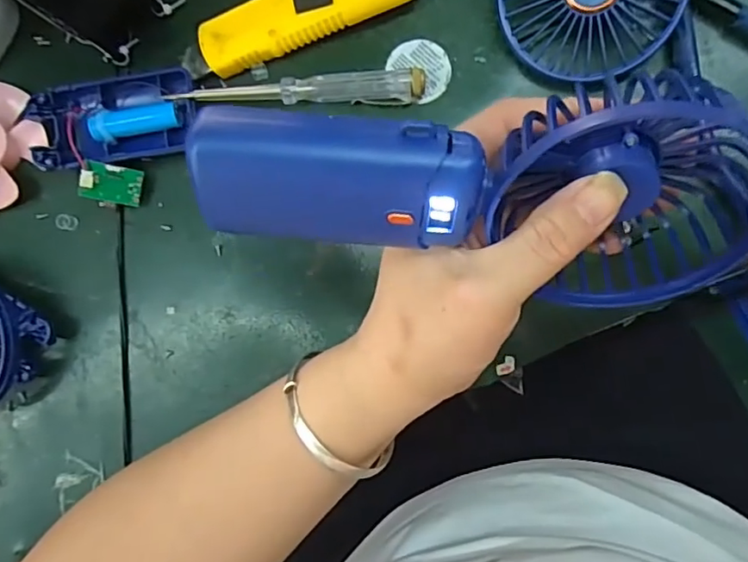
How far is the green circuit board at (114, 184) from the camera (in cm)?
30.9
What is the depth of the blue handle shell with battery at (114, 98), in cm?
31.1
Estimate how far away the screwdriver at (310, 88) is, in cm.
30.2
